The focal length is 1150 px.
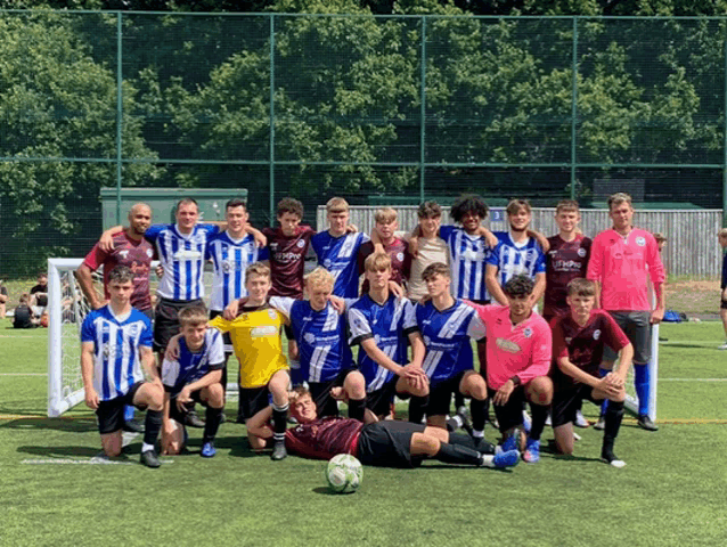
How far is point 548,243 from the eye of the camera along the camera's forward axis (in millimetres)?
9055

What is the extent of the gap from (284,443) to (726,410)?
4178mm

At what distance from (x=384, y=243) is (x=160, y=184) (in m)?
13.1

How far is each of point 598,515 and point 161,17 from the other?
55.9 feet

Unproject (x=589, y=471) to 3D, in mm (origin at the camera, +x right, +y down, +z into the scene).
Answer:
(1456, 1272, 7430)

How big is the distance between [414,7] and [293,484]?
923 inches

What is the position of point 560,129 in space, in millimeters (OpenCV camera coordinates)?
(3680, -2698, 21609)

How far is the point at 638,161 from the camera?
21797 millimetres

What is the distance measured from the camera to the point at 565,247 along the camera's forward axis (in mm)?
9055

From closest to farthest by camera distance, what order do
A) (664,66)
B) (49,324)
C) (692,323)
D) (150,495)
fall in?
(150,495), (49,324), (692,323), (664,66)

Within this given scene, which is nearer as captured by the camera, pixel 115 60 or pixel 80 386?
pixel 80 386

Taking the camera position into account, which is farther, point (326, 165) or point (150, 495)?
point (326, 165)

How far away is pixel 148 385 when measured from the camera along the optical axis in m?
7.71

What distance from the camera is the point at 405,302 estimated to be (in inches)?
323

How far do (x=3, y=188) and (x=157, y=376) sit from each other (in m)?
14.0

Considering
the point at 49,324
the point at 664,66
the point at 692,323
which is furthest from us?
the point at 664,66

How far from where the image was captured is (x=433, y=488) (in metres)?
6.85

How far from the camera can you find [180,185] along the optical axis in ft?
70.6

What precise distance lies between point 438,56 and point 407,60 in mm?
605

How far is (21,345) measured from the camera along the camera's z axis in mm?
14734

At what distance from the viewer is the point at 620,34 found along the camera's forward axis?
21719 millimetres

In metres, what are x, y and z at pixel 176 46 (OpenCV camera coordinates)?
(-3.50, -4.24, 21.53)
